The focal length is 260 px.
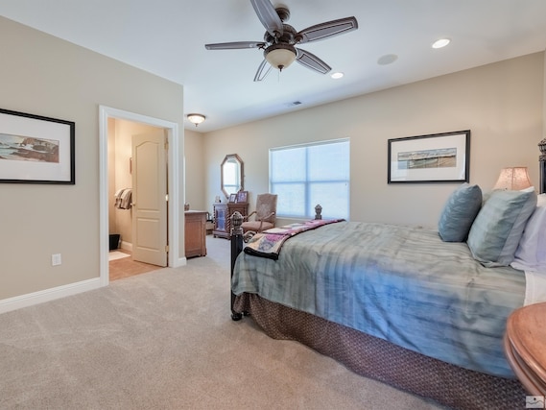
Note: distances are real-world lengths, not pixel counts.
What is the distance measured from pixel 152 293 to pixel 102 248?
85 centimetres

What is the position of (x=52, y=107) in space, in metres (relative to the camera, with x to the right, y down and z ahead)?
(-2.29, -1.02, 2.70)

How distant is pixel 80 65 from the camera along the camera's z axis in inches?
114

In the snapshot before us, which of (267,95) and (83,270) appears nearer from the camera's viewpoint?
(83,270)

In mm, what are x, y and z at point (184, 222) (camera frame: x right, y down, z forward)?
(-1406, 274, 4180)

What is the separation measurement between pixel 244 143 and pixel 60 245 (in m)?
4.18

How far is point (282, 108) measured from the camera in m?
5.15

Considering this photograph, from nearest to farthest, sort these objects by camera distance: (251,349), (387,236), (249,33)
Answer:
(251,349) → (387,236) → (249,33)

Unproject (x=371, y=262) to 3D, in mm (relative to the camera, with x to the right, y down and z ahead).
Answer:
(599, 349, 1616)

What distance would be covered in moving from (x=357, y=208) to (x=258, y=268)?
289 centimetres

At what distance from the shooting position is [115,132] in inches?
205

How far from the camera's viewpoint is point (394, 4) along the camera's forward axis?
2.30m

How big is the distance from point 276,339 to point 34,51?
3.53 metres

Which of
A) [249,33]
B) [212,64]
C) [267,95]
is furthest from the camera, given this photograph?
[267,95]

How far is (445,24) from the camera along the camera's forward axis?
8.46ft

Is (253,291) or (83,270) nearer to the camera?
(253,291)

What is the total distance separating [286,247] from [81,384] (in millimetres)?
1505

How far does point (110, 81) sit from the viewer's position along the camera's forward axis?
316 centimetres

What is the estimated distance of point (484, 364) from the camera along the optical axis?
123 centimetres

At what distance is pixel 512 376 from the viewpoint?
1.17 meters

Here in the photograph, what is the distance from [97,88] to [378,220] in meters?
4.25

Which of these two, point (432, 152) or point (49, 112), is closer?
point (49, 112)

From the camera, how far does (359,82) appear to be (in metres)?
3.88
